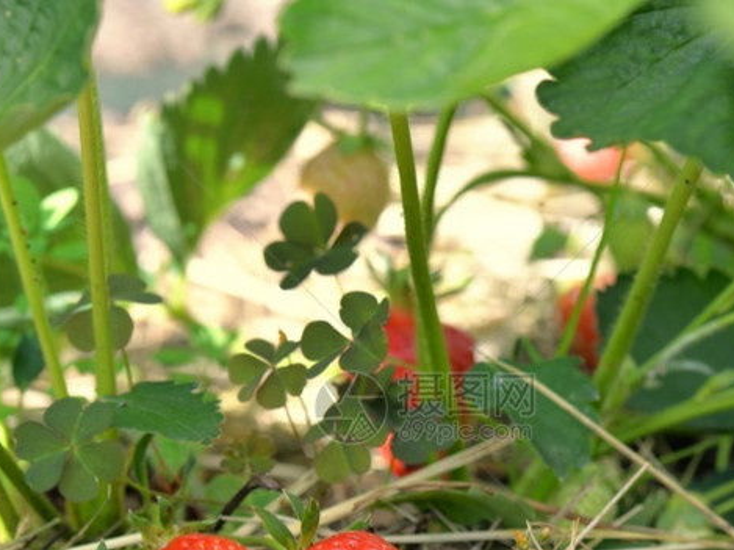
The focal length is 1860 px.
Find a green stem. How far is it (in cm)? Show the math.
Location: (96, 235)
Edges: (89, 79), (105, 395)
Span in pixels = sqrt((105 - 89)**2 + (395 - 79)**2) = 316 px
Physical span ~ 7.2 cm
Depth = focal length * physical span / span in pixels = 1860 * 7.2 / 316 = 42.4 cm
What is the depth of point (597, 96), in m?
0.406
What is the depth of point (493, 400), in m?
0.447
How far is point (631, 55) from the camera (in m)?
0.408
